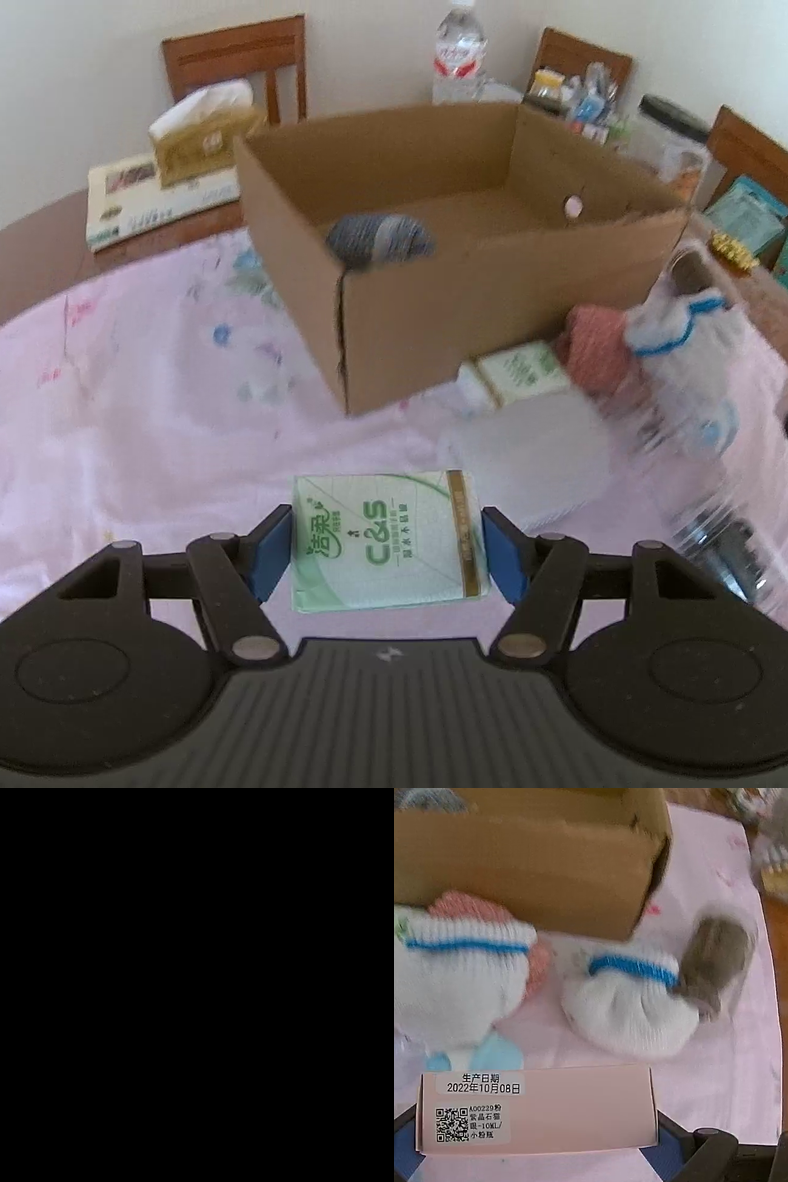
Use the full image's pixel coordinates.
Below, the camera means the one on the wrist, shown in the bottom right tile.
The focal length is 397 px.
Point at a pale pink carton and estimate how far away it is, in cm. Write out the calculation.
Pixel: (535, 1110)
Edge pixels: (418, 1117), (655, 1106)
Span in pixels = √((655 - 418)² + (1117 - 1106)²) = 237 px
True span ≈ 7.2 cm
Distance = focal length · true span / span in pixels = 397 · 7.2 / 237 = 12.1 cm
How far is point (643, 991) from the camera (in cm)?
22.4
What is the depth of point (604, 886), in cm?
23.8
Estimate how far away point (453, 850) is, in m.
0.225
